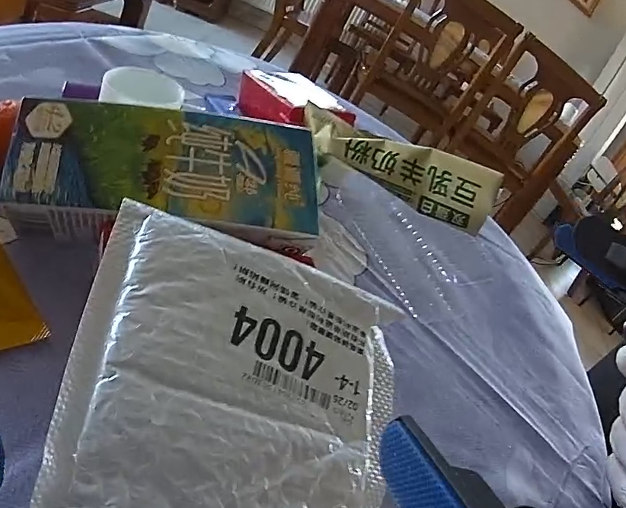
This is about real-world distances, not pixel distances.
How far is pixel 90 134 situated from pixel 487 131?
79.50 inches

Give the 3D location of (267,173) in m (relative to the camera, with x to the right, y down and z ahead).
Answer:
(-0.019, -0.035, 0.200)

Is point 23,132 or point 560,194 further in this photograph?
point 560,194

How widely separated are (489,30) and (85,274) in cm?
180.8

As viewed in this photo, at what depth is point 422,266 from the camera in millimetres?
282

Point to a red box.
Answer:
(272,91)

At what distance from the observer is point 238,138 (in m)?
0.199

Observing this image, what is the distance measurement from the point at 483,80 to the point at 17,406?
75.85 inches

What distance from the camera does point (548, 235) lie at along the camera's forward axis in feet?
8.430

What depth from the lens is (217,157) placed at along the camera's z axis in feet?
0.632

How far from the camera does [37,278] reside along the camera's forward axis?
173 millimetres

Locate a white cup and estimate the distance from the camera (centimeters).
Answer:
(142,89), 23.0 centimeters

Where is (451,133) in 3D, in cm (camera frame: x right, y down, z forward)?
(61.4, -51.6, 193.6)

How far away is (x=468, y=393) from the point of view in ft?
0.720

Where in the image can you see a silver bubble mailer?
[218, 472]

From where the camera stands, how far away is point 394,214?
31.1 cm

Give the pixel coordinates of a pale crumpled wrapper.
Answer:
(415, 176)

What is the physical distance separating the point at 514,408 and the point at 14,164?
269mm

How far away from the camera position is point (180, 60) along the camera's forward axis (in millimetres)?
338

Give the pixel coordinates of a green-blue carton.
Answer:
(165, 176)

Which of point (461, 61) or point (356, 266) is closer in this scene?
point (356, 266)

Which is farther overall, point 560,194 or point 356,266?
point 560,194
